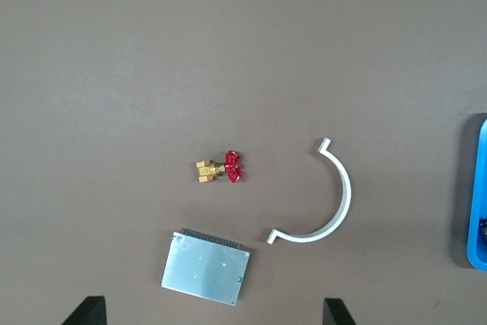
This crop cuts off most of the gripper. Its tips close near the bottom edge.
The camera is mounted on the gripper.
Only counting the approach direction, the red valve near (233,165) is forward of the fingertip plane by 16.7 in.
